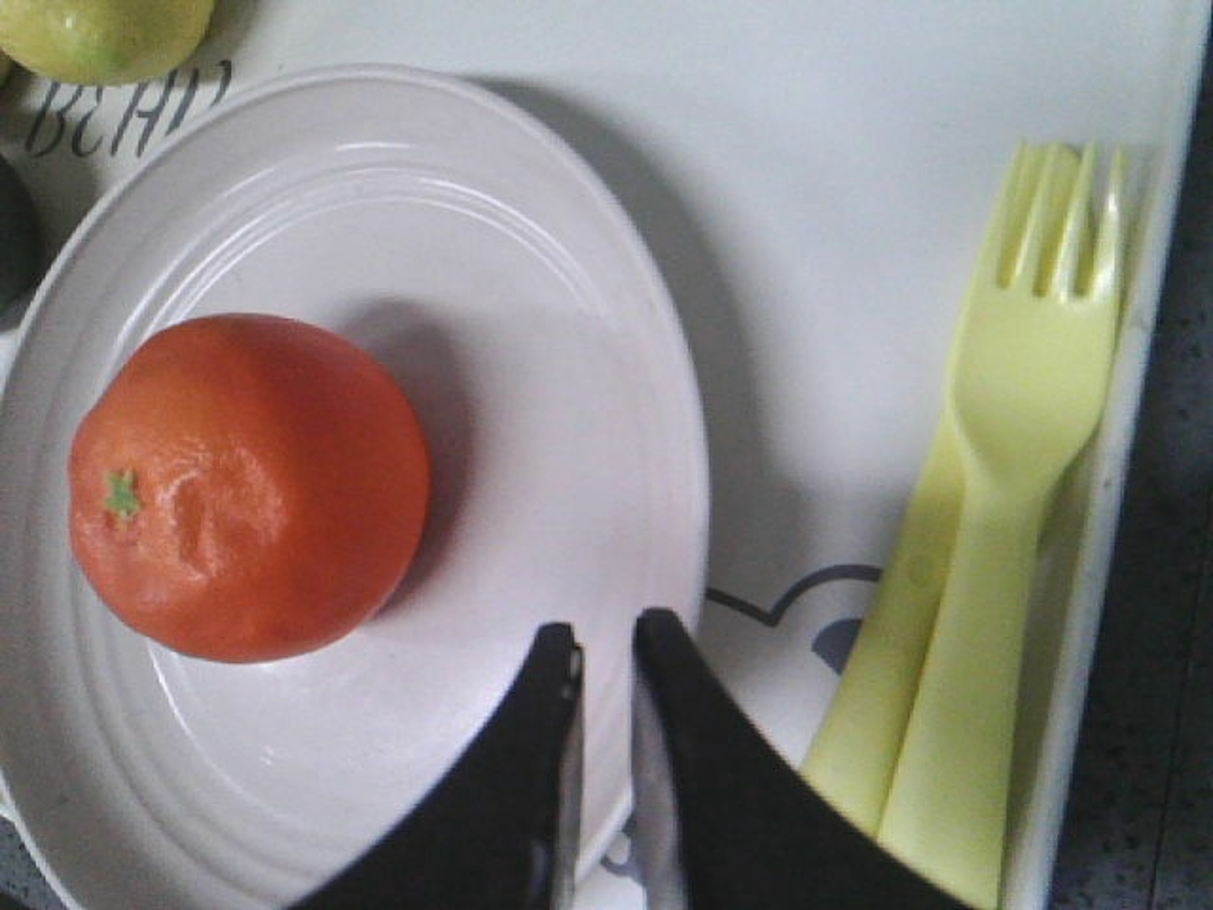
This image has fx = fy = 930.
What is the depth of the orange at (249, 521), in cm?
17.8
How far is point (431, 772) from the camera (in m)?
0.203
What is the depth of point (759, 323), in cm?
18.7
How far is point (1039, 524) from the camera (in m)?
0.153
